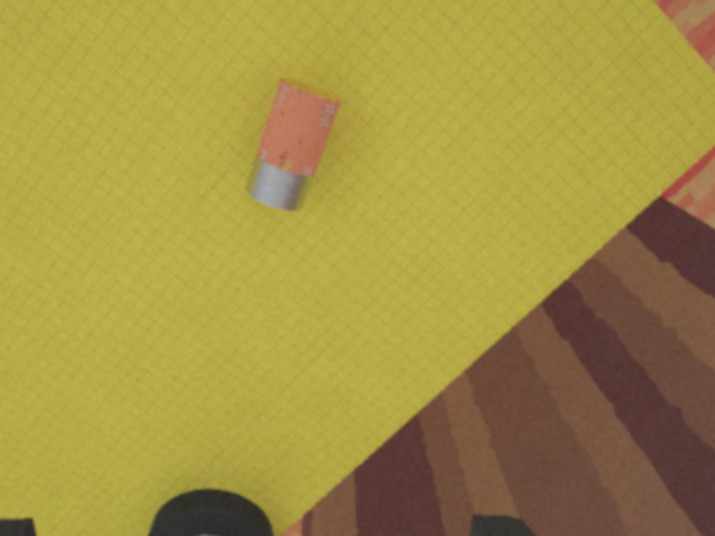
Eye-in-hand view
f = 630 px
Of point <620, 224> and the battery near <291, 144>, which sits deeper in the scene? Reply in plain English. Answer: Ranking point <620, 224> and the battery near <291, 144> by depth, the farther comes out as point <620, 224>.
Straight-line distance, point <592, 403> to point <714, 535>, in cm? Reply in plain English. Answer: The direct distance between point <592, 403> and point <714, 535> works out to 22.5 centimetres.
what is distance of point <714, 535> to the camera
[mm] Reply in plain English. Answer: Relative to the camera, point <714, 535> sits at a depth of 567 millimetres.
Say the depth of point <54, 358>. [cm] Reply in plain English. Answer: The z-distance from the camera to point <54, 358> is 39.4 centimetres.
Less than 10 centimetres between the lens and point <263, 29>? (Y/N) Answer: N
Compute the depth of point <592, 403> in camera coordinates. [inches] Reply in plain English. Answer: The distance between the lens and point <592, 403> is 30.7 inches.
